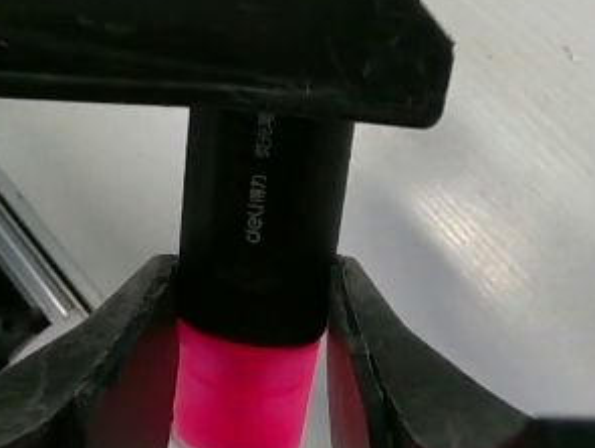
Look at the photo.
Point [154, 57] appears at a camera distance of one hundred millimetres.
From the viewpoint of this photo, point [569, 333] is three hundred thirty-eight millimetres away.
Measured point to point, point [569, 333] and point [351, 222] are one hundred five millimetres apart.
Depth-wise, of point [351, 222] and point [1, 406], the nearer is point [1, 406].
Looking through the camera, point [35, 138] is about four hundred fourteen millimetres away.
